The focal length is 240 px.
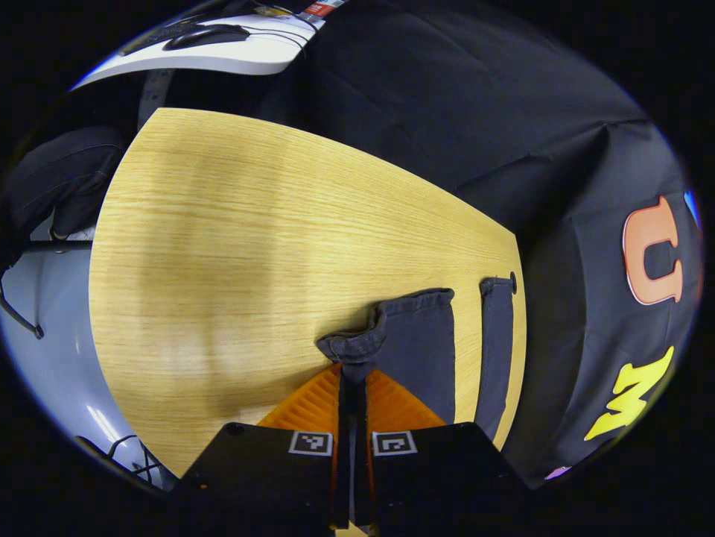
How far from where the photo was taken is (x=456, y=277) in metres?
0.287

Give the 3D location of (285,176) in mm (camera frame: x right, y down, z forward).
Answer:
(-54, -79, 162)

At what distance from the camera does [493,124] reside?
45.8cm

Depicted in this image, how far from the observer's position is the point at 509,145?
492 mm

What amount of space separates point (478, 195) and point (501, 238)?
11.63 inches

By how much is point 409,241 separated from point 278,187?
0.140 meters

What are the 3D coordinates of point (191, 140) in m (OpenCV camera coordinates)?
(-0.118, -0.104, 0.115)

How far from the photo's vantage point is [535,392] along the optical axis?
45.1 centimetres

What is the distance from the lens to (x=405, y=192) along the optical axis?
0.252 meters

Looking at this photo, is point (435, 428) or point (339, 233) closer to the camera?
point (435, 428)

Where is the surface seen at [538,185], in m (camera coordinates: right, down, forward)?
(0.572, -0.301, 0.551)

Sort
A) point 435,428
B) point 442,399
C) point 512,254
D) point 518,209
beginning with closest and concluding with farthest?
point 435,428 < point 442,399 < point 512,254 < point 518,209

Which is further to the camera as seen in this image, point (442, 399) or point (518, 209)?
point (518, 209)

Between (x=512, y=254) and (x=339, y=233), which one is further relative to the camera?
(x=512, y=254)

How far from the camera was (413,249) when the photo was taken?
9.39 inches

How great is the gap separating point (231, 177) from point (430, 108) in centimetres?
61.0

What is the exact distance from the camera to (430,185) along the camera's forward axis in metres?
0.297

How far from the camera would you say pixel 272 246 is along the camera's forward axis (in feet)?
0.481

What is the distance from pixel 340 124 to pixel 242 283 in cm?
68.6

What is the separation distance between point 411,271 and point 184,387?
0.217 m

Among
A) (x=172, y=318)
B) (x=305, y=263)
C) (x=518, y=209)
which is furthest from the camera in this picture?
(x=518, y=209)

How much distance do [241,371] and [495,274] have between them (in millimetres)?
432

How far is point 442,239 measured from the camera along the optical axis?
11.10 inches
